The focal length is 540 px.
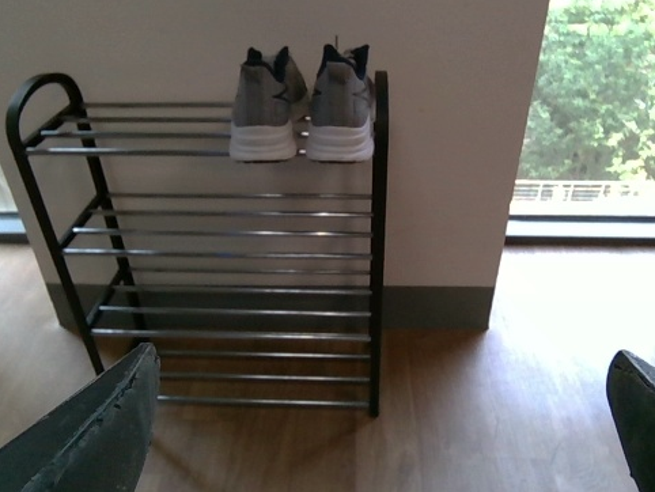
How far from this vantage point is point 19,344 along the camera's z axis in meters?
1.114

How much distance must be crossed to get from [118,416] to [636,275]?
4.691ft

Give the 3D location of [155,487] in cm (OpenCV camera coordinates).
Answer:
(-26.8, 37.6, 84.6)

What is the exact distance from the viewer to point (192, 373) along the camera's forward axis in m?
1.013

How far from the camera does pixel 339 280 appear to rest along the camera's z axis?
3.401 feet

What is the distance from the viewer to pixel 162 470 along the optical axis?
868 mm

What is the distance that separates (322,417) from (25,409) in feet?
1.743

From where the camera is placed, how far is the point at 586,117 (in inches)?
52.93

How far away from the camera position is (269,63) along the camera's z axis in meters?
0.679

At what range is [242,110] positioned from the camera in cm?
68.7

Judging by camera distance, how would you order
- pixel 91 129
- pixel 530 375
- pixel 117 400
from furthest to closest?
pixel 530 375 > pixel 91 129 > pixel 117 400

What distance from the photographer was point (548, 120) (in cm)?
135.2

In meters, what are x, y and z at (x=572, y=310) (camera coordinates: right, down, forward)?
(0.540, 0.142, 1.175)

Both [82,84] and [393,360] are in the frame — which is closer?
[82,84]

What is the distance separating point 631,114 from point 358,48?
37.74 inches

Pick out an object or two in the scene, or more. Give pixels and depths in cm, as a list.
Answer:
- shoe rack (379, 252): 74.7 cm

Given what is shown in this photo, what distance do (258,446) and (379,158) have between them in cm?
53.3

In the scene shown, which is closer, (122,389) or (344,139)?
(122,389)
